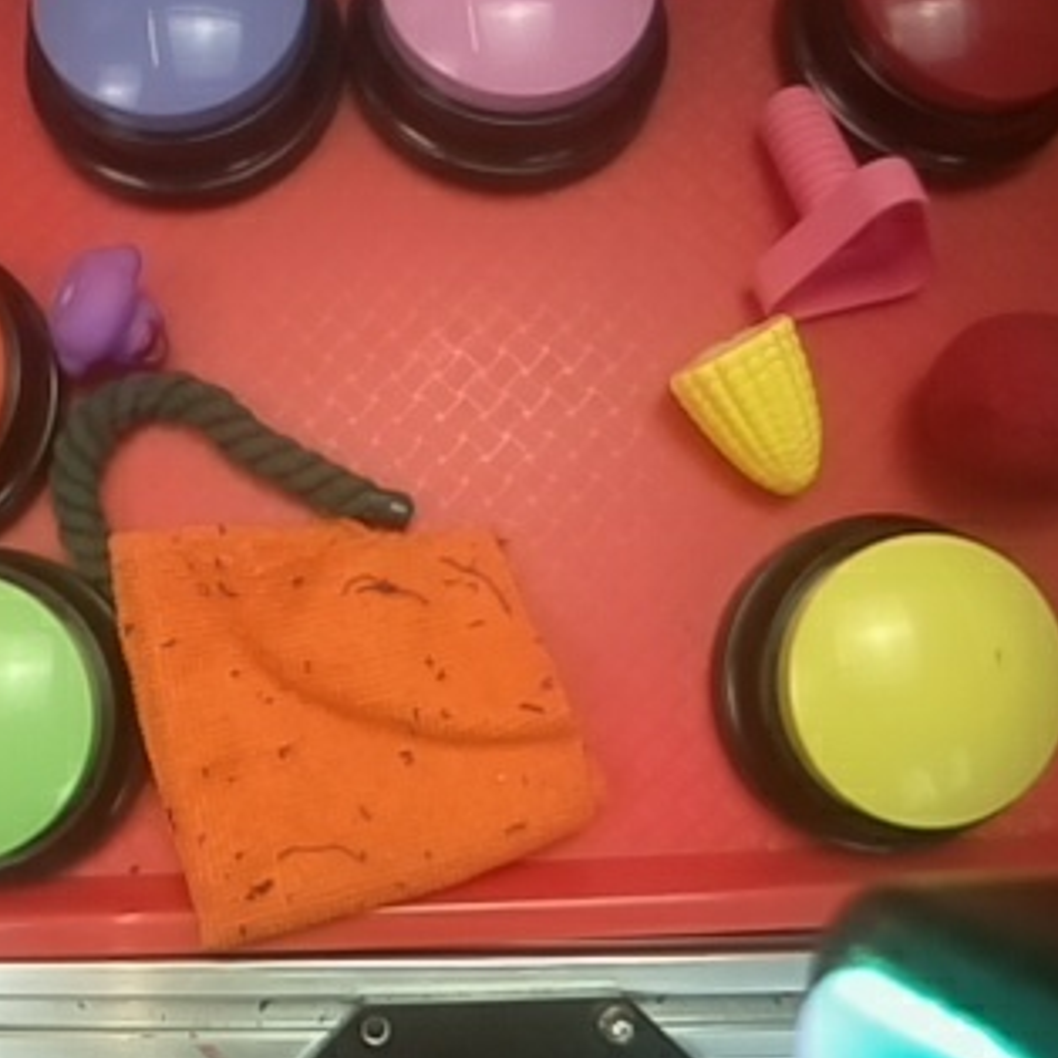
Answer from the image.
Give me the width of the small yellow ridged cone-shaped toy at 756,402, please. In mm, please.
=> 30
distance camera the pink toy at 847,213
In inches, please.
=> 10.5
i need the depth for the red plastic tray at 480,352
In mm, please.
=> 300
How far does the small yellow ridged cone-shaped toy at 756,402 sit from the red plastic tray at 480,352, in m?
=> 0.074
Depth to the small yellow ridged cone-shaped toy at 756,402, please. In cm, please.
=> 27.7
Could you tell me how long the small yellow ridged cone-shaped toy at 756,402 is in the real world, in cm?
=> 4.4
